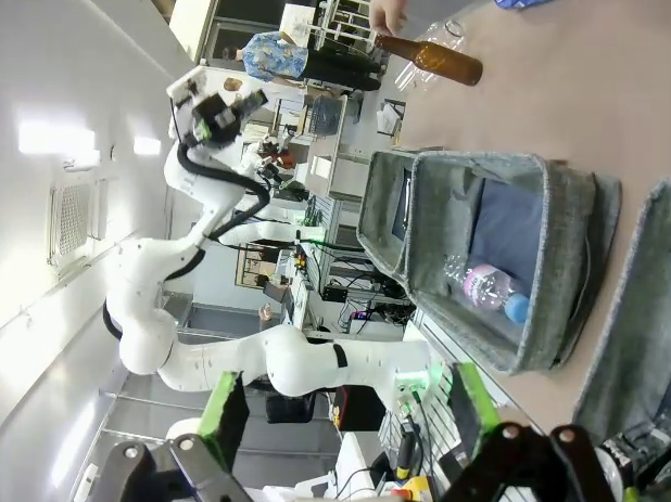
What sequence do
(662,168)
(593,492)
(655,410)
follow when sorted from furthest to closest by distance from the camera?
1. (662,168)
2. (655,410)
3. (593,492)

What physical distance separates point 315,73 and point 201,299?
12.665 feet

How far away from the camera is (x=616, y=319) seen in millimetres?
235

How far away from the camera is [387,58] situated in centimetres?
404.3

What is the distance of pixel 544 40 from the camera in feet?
1.44

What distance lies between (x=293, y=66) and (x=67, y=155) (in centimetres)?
259.5

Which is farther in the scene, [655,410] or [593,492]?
[655,410]

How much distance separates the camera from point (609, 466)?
0.17 m

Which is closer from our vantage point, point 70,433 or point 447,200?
point 447,200

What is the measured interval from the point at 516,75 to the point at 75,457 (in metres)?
3.85

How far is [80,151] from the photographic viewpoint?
2508 millimetres

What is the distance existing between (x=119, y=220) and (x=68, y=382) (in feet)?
5.61

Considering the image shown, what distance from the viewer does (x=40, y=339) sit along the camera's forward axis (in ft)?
6.90

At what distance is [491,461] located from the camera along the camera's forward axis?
0.08 meters

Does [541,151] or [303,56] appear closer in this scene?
[541,151]

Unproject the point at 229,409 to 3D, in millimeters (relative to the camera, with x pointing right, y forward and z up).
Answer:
(-36, 120, -53)

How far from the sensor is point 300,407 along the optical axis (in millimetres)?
2900

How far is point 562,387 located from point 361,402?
195.7 centimetres

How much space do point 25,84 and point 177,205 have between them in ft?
12.72

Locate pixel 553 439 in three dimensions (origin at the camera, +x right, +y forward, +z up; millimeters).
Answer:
(60, 87, -52)

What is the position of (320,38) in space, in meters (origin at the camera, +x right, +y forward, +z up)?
(-0.188, 4.386, 2.662)

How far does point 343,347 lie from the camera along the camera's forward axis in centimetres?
89.4

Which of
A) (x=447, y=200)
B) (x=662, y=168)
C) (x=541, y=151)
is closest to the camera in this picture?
(x=662, y=168)
